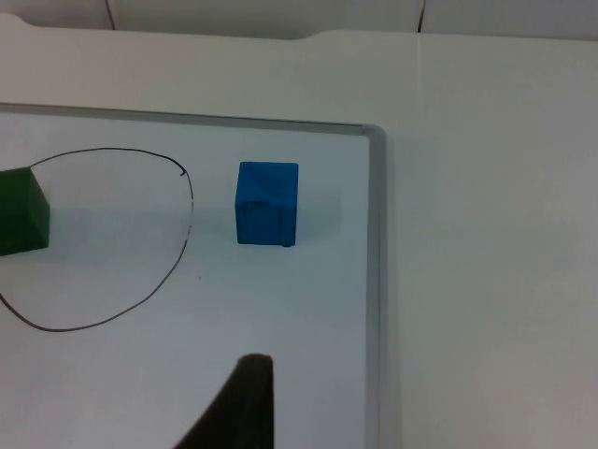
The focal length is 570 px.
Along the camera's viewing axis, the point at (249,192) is 45 centimetres out.
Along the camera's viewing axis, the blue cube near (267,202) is 45 centimetres out.
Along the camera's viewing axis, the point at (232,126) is 59 centimetres out.
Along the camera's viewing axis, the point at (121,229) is 50 centimetres out.
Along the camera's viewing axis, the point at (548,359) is 41 centimetres out.
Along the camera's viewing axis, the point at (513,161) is 55 centimetres out.
